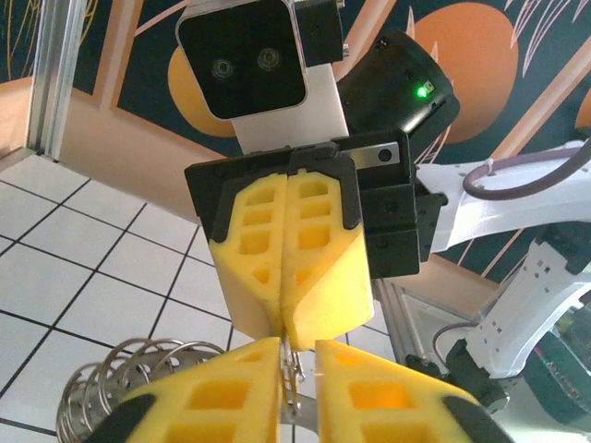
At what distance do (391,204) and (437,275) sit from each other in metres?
0.74

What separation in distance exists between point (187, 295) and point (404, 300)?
0.50 meters

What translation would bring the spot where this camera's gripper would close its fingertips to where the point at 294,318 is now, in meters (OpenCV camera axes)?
(-0.001, -0.009, 0.003)

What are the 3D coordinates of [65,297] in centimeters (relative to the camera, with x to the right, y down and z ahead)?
(-27.5, 8.9, 43.5)

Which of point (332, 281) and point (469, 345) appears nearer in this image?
point (332, 281)

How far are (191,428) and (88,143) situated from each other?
748 millimetres

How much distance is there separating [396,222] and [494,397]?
46.6 cm

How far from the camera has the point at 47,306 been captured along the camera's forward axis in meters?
0.41

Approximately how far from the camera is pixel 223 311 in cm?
53.7

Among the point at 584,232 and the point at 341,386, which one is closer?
the point at 341,386

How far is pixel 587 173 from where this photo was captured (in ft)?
0.98

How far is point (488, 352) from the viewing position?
492mm

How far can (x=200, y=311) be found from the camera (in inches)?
20.39

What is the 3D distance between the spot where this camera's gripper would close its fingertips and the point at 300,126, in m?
0.11

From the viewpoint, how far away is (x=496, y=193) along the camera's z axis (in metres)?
0.28

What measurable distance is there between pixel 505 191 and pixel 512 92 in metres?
0.47

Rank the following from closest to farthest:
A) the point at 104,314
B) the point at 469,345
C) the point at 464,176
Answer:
1. the point at 464,176
2. the point at 104,314
3. the point at 469,345

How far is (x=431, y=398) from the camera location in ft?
0.21

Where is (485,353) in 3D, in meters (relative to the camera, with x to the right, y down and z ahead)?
(0.262, 0.177, 0.495)

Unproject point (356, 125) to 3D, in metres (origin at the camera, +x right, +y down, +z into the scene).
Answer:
(0.038, -0.060, 0.222)

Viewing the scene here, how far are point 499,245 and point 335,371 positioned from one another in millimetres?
851

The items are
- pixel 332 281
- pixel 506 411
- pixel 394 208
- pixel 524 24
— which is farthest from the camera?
pixel 506 411

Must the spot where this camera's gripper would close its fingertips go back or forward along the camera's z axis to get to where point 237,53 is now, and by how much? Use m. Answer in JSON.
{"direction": "forward", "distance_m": 0.043}

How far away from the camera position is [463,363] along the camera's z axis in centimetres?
52.2

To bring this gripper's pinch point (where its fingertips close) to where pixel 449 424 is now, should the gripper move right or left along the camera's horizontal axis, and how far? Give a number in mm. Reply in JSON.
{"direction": "right", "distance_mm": 23}

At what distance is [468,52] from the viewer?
59.9 centimetres

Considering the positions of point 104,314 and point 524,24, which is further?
point 524,24
